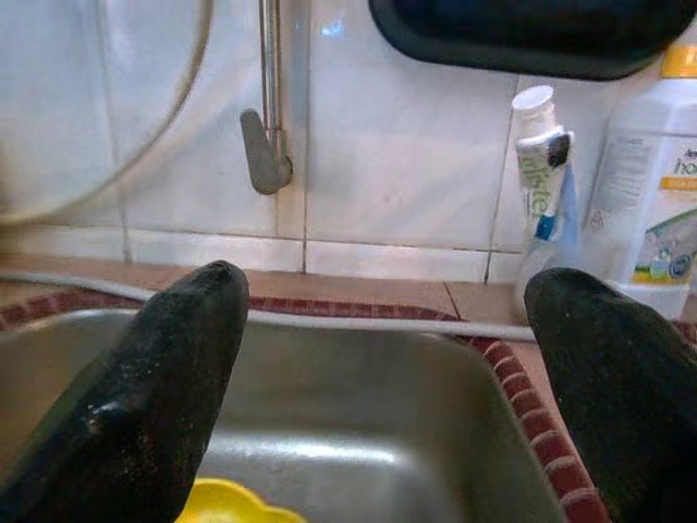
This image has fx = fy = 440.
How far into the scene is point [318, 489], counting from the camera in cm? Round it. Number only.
38
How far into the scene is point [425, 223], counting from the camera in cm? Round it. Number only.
44
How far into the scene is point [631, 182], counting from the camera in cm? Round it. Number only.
36
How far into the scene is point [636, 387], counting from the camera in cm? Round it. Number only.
6
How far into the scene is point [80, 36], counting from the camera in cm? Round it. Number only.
39
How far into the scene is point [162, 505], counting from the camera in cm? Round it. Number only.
6
